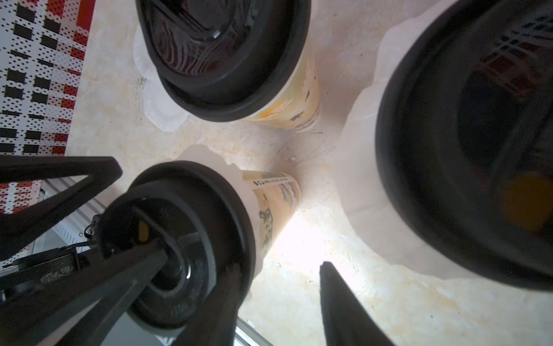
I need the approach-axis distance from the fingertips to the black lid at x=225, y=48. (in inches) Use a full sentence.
The fingertips would come level with the black lid at x=225, y=48 after a forward move of 1.3 inches.
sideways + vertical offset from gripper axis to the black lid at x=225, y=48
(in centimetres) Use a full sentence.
The alignment correction needed for the black lid at x=225, y=48 in the gripper's own frame is 2.4 centimetres to the left and 9.4 centimetres up.
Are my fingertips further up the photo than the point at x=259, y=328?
Yes.
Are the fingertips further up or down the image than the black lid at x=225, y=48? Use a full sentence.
The fingertips are further down in the image.
